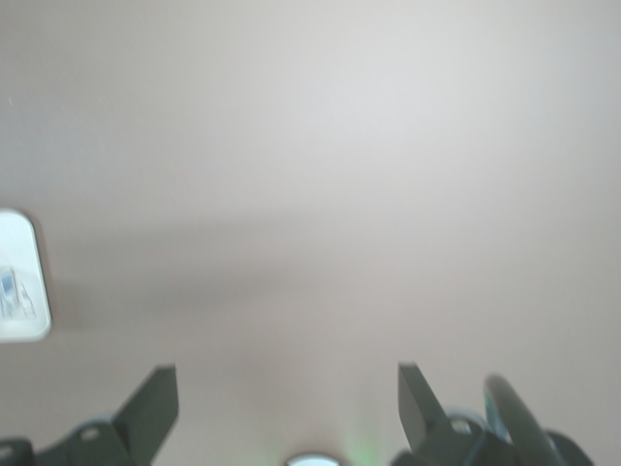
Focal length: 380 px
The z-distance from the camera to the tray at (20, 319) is 63 cm.
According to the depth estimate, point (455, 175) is 58 cm from the camera.
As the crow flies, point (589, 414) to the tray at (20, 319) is 101 cm.
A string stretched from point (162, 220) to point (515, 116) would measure 57 cm.
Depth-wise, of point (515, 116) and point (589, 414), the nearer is point (515, 116).
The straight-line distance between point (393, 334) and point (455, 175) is 28 cm.
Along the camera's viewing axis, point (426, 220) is 60 cm out.
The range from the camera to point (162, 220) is 60 cm.
